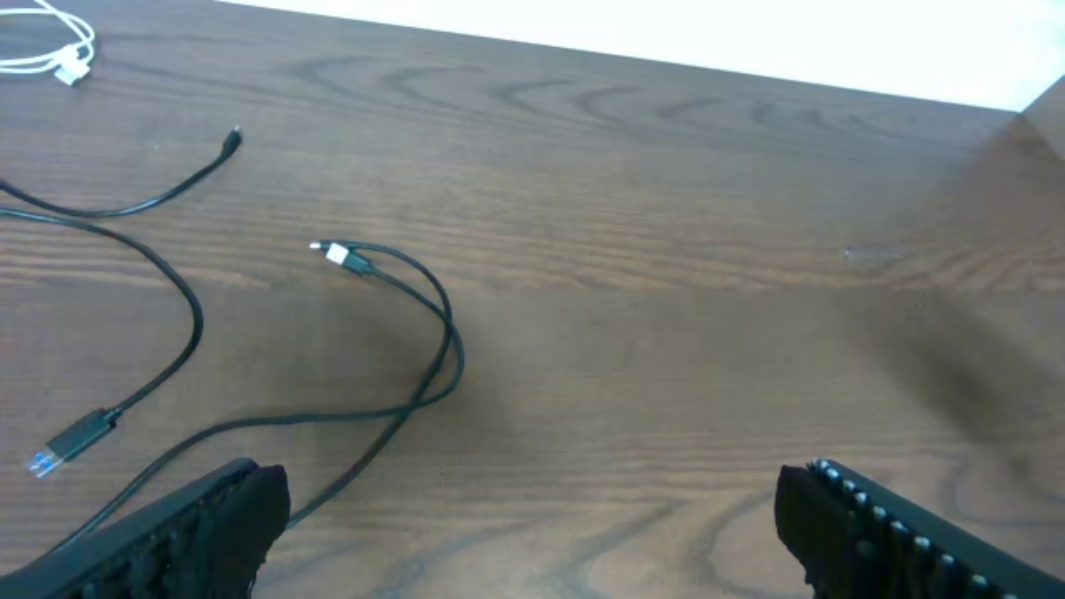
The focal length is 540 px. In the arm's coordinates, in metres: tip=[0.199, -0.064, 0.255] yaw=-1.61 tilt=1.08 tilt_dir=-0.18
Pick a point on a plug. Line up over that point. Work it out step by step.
Plug: at (90, 430)
Where the gripper would land: below the image
Error right in the image ~ -0.198 m
Error up in the image ~ 0.083 m
Image right, in the arm's axes = (cos(yaw), sin(yaw)) = (cos(-1.61), sin(-1.61)) = (-0.039, -0.999)
Image up, in the arm's axes = (-sin(yaw), cos(yaw)) = (0.999, -0.039)
Move = error right * image right + error up * image up = -0.198 * (-0.039, -0.999) + 0.083 * (0.999, -0.039) = (0.091, 0.195) m
New position = tip + move = (0.199, -0.064) + (0.091, 0.195) = (0.290, 0.131) m
Distance to move = sqrt(0.091**2 + 0.195**2) = 0.215 m
Lined up already (within 0.02 m)? 0.215 >= 0.02, so no
